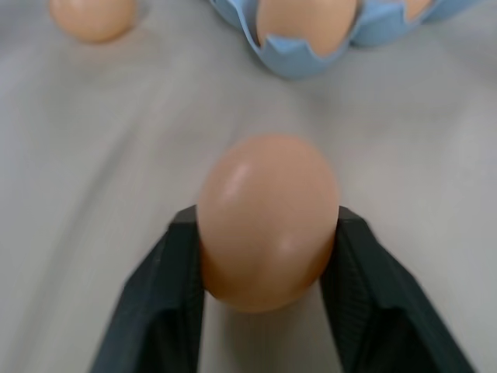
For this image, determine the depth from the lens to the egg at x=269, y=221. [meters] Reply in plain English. The egg at x=269, y=221 has a depth from the camera of 0.069 m.
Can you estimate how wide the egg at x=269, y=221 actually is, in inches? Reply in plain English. A gripper closing on the egg at x=269, y=221 needs an opening of about 1.3 in.
